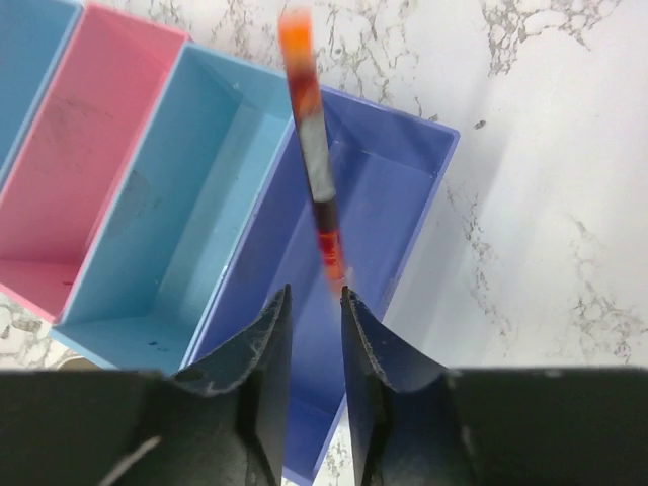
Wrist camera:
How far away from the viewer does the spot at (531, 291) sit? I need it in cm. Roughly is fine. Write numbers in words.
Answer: Twenty-two centimetres
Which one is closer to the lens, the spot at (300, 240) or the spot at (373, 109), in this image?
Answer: The spot at (373, 109)
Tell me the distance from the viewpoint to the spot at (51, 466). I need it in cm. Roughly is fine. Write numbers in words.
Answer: Three centimetres
